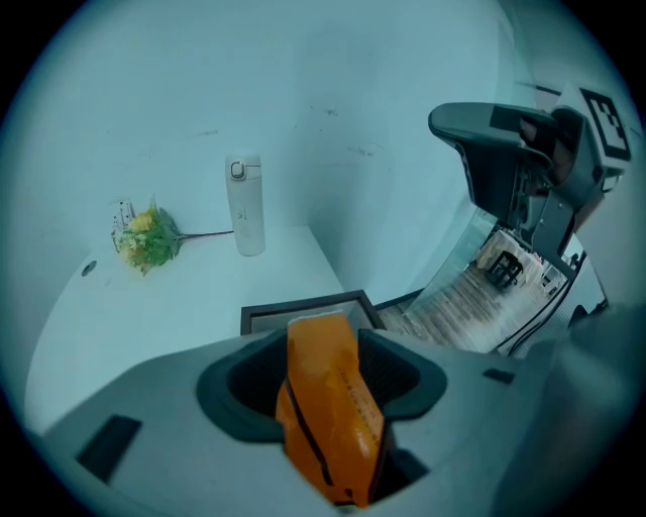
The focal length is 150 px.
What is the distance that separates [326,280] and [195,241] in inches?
13.07

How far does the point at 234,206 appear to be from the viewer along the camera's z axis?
0.235m

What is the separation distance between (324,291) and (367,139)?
400mm

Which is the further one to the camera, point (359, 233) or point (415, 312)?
point (415, 312)

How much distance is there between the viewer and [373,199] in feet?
1.536

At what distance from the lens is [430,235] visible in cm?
73.7

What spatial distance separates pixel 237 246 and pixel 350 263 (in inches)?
17.43

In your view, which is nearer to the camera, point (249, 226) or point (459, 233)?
point (249, 226)

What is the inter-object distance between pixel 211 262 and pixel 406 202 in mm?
644

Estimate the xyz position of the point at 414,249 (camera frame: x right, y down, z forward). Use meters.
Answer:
(0.486, -0.043, 0.755)

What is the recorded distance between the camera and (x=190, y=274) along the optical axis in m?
0.244

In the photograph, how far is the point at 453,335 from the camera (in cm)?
114.0

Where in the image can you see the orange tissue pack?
(328, 403)

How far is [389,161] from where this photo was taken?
39.7 centimetres

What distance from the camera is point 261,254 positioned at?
0.322m

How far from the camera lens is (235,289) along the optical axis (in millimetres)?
248

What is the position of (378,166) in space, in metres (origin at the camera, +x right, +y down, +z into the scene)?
(0.158, -0.273, 0.398)

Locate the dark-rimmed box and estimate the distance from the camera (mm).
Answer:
(302, 308), 136 mm

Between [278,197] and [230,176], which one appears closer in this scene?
[230,176]
